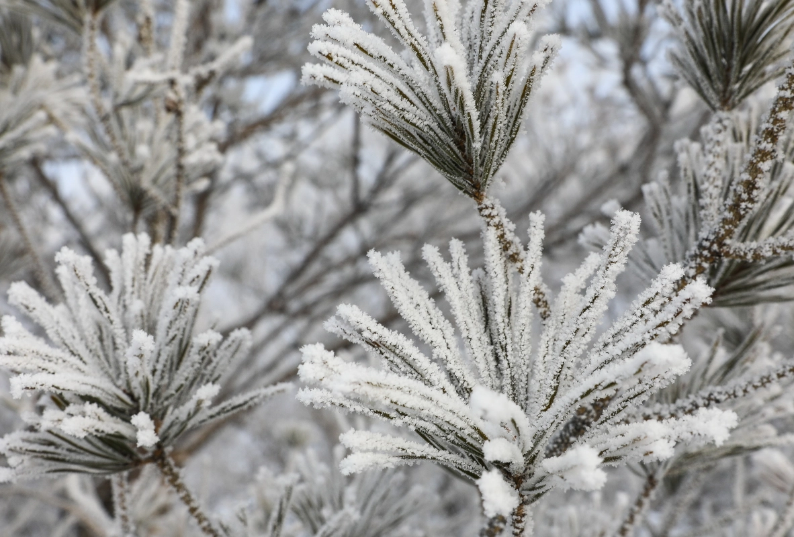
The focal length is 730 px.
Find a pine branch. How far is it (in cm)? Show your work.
Position in the image: (121, 503)
Edge pixels: (117, 474), (126, 536)
Apparent span = √((126 − 117)² + (536 − 474)²) = 63 px
Physical span ≈ 2.1 cm
Distance from the camera = focal length × physical span / apparent span = 730 × 2.1 / 63 = 24.3 cm
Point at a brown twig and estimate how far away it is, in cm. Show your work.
Position in the image: (511, 247)
Edge pixels: (483, 194), (549, 315)
Apparent span = √((549 − 483)² + (315 − 194)²) = 138 px
Physical span ≈ 3.6 cm
Distance from the camera = focal length × physical span / apparent span = 730 × 3.6 / 138 = 19.0 cm
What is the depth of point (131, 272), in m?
0.23
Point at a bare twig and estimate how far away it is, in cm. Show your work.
Position in the image: (185, 494)
Edge pixels: (158, 456), (213, 536)
Apparent span = √((213 − 158)² + (536 − 456)²) = 97 px
Physical span ≈ 2.9 cm
Distance from the camera = focal length × physical span / apparent span = 730 × 2.9 / 97 = 21.8 cm
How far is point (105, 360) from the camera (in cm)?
21.5
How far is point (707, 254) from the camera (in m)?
0.20
